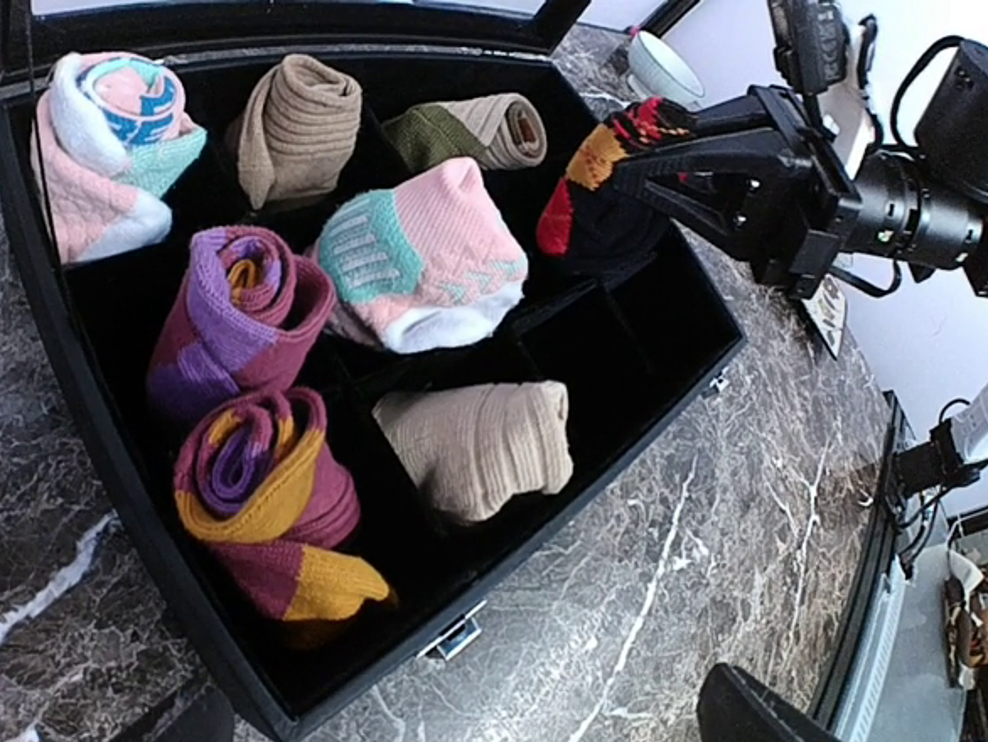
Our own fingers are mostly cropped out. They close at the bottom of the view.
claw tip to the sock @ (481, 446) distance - 4.7 inches.
